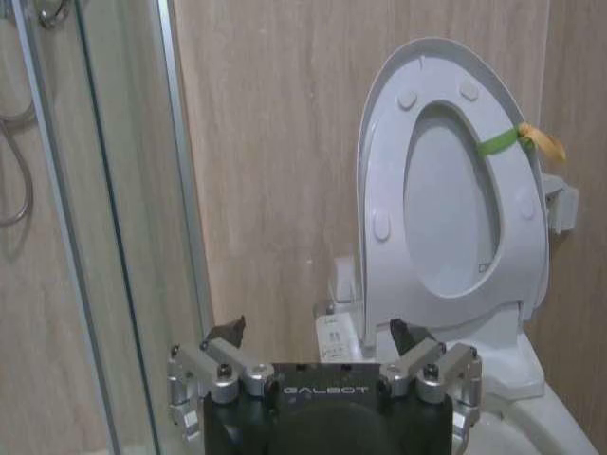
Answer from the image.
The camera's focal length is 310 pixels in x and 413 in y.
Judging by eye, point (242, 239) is 95.8 centimetres from the camera.
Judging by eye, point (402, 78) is 64.8 centimetres from the camera.
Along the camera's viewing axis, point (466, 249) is 69.3 centimetres out.
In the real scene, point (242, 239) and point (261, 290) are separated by 13.8 centimetres, point to point.
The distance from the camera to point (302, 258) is 98.1 centimetres.
